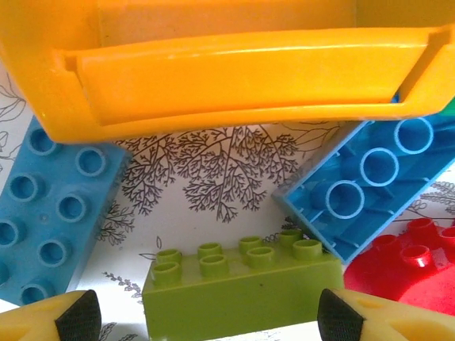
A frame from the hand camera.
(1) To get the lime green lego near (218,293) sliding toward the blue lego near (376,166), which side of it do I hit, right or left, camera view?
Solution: left
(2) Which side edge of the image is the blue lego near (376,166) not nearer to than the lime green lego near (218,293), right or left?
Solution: left
